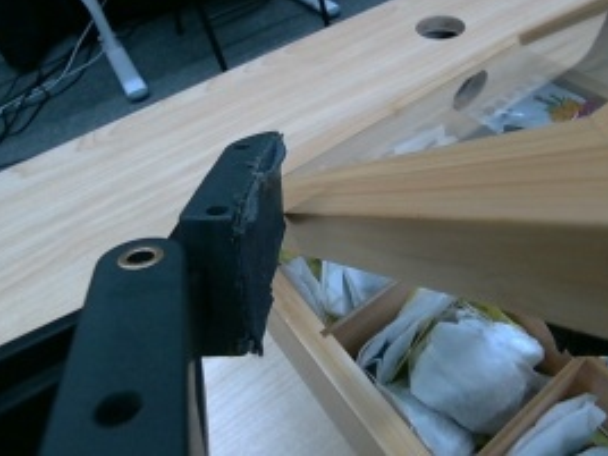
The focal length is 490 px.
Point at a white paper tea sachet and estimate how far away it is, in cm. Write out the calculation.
Pixel: (473, 377)
Edges: (451, 416), (505, 324)
Size in pixels = √((505 - 451)² + (416 - 324)²) = 107 px
Real size ≈ 4.2 cm
Depth = focal length · real size / size in pixels = 490 · 4.2 / 107 = 19.2 cm
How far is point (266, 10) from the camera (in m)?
2.039
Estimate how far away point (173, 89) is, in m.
1.670
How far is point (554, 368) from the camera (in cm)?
19.5
